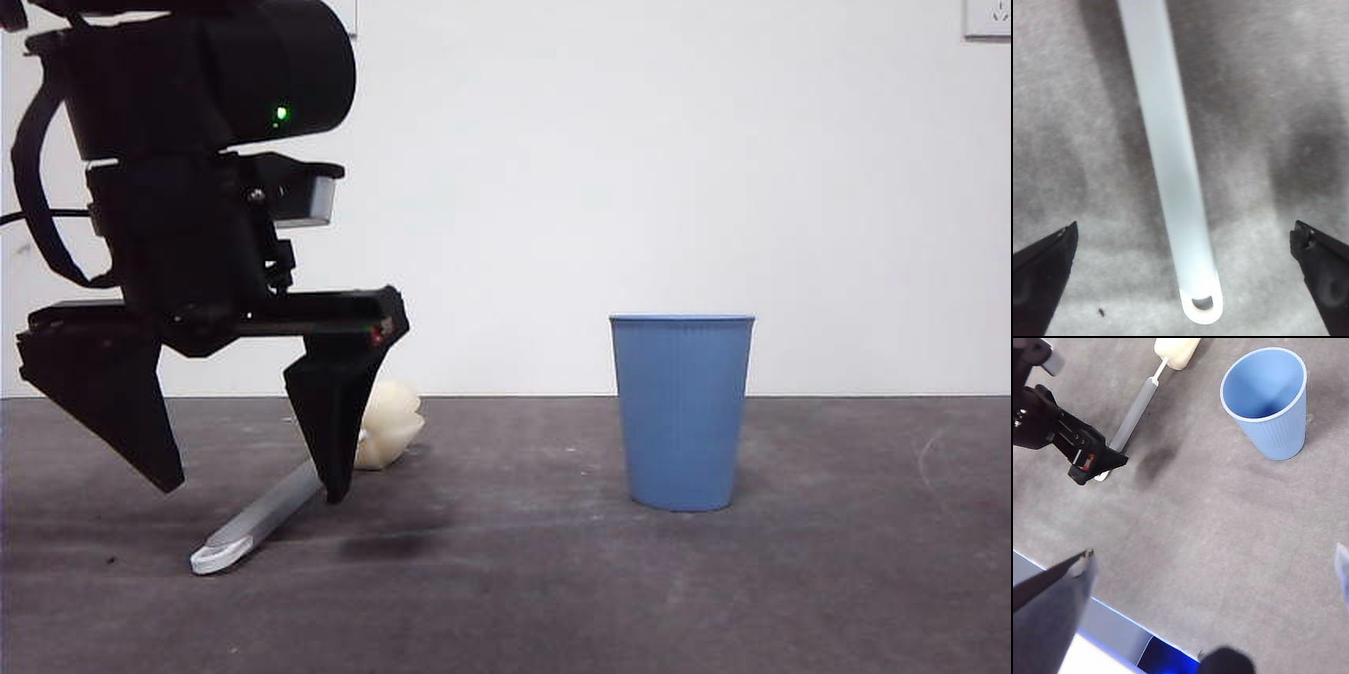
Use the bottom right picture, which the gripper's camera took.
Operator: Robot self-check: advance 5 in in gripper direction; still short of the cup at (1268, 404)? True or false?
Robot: True.
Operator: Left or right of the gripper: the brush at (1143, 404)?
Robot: Easy: left.
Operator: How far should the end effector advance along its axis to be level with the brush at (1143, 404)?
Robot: The brush at (1143, 404): 0.402 m.
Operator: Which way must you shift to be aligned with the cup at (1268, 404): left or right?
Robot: Looks like right.
